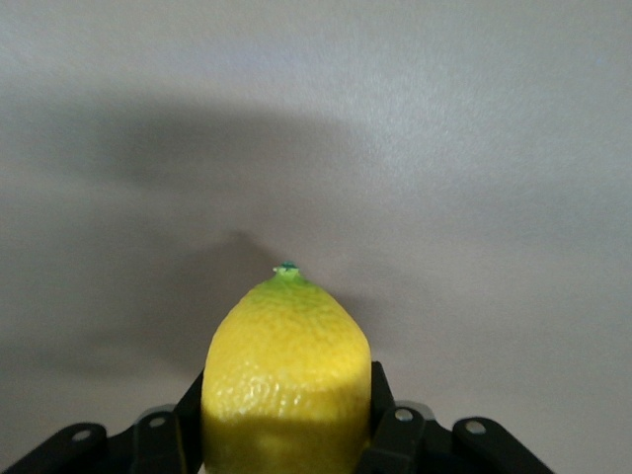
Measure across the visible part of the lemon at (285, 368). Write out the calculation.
True span ~ 5.2 cm
Endpoints: (204, 368), (369, 368)
Span in pixels = 369 - 204 = 165 px
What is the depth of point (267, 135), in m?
0.17
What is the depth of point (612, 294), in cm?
19.8
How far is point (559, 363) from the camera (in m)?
0.21
